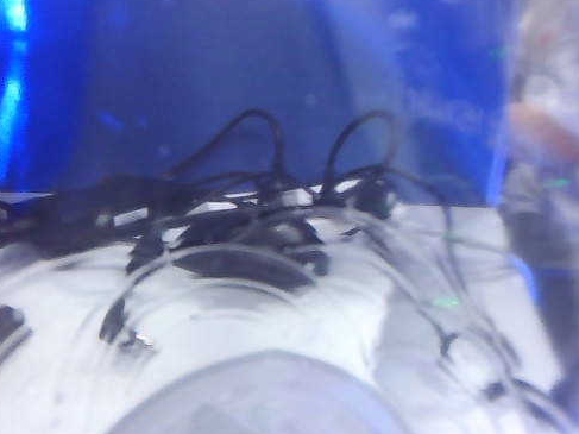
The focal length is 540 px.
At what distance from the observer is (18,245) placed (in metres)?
0.38

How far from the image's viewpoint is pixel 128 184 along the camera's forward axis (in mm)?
453

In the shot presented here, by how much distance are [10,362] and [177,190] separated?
0.20 metres

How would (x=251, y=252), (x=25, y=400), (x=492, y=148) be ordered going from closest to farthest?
1. (x=25, y=400)
2. (x=251, y=252)
3. (x=492, y=148)

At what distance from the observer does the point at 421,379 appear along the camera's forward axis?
30.4 centimetres

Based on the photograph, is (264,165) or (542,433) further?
(264,165)

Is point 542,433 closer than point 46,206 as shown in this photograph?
Yes

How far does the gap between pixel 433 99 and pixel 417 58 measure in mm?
37

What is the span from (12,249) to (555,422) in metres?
0.36

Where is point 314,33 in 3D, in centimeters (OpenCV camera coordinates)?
(2.2, -16.1, 48.4)

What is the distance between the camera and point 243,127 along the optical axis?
0.53m

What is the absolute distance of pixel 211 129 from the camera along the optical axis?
537 millimetres

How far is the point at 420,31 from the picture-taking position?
17.90 inches

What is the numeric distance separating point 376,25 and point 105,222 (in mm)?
275

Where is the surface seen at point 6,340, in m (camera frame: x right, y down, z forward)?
(-0.150, 0.066, 0.293)

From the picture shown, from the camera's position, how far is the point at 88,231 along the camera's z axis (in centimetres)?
39.3

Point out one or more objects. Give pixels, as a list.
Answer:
- bottle (283,431)

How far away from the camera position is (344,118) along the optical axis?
49.3 cm
